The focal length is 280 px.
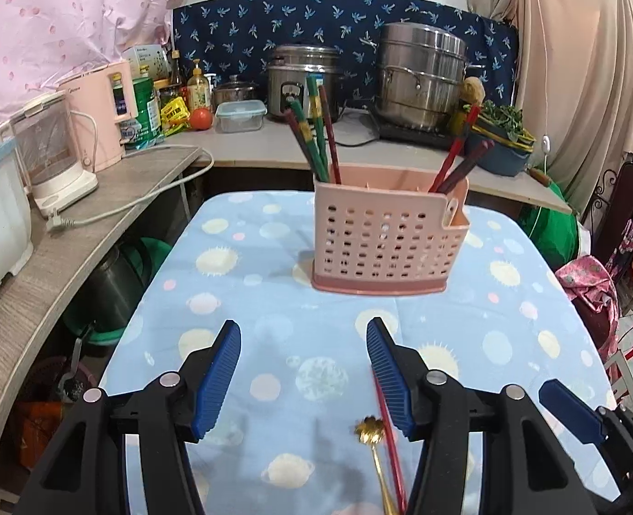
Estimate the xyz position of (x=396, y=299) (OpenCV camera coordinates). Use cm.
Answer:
(10.2, 5.4, 34.8)

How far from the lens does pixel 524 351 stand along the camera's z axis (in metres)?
0.275

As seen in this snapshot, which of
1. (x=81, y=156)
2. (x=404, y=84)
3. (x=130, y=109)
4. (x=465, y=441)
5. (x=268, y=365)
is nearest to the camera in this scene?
(x=465, y=441)

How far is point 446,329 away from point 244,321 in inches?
9.55

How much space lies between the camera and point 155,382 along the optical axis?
0.228ft

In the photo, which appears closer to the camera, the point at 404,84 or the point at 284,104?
the point at 404,84

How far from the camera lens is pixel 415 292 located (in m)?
0.353

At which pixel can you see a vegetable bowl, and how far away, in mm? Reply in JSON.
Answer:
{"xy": [503, 142], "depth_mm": 585}

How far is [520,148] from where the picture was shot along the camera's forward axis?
58.1 centimetres

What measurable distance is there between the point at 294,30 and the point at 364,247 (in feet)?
3.282

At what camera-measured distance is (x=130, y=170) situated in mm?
483

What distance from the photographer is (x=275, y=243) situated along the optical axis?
42.8 cm

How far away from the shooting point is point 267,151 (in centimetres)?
62.2

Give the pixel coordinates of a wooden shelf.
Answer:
(27,282)

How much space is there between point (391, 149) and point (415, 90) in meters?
0.191

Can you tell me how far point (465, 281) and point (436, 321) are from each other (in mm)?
98

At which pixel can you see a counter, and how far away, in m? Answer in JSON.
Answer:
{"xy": [255, 145], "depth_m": 0.658}

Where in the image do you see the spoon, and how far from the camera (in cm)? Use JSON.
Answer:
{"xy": [376, 466], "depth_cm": 19.5}

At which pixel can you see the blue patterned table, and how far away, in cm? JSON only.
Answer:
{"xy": [255, 318], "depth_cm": 31.7}

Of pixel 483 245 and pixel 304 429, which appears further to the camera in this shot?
pixel 483 245

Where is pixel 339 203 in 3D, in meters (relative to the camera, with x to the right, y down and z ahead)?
(0.023, -0.054, 0.277)

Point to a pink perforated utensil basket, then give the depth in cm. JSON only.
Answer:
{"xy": [386, 246], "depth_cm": 30.6}

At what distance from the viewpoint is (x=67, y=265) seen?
0.261m
